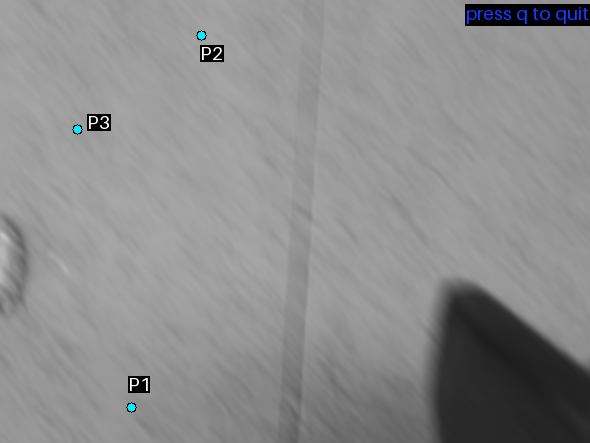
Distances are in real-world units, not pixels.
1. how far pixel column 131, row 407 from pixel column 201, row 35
7.2 in
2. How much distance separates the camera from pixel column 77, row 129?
18.0 in
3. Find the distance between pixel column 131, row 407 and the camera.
16.0 in
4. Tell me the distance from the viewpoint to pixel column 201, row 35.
18.9 in
